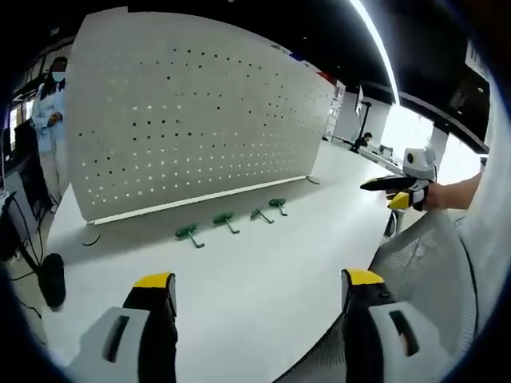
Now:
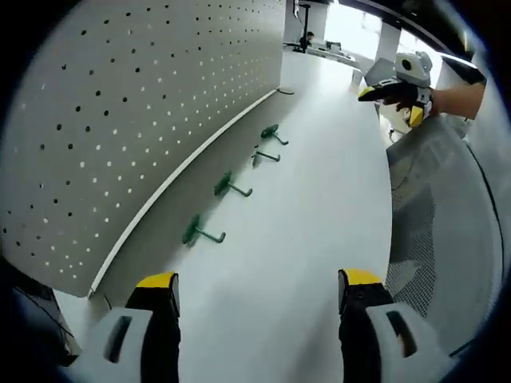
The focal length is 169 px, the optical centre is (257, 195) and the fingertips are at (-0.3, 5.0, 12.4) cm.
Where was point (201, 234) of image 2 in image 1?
[190, 237]
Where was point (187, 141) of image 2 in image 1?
[206, 184]
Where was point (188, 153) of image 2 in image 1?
[203, 193]
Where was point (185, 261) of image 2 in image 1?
[169, 245]
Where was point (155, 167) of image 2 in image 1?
[175, 188]
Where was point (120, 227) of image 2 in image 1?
[132, 206]
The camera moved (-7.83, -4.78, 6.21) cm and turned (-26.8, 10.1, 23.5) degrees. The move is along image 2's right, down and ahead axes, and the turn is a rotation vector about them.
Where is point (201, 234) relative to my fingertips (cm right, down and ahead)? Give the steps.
Same point in image 1: (190, 237)
Lens distortion: too large to triangulate
Depth by eye ≈ 20.1 cm
Right of the camera ≈ -7.0 cm
Down from the camera ≈ 4.9 cm
Offset = (right, down, depth) − fingertips = (-7.0, 4.9, 20.1) − (-0.3, 5.0, 12.4) = (-6.7, -0.1, 7.7) cm
If I closed now, would that point be between the fingertips? no
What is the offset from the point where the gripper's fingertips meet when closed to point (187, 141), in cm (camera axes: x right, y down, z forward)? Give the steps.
Same point in image 1: (206, 184)
Lens distortion: too large to triangulate
Depth by eye ≈ 24.6 cm
Right of the camera ≈ -11.4 cm
Down from the camera ≈ -8.6 cm
Offset = (right, down, depth) − fingertips = (-11.4, -8.6, 24.6) − (-0.3, 5.0, 12.4) = (-11.1, -13.6, 12.2) cm
If I closed now, would that point be between the fingertips? no
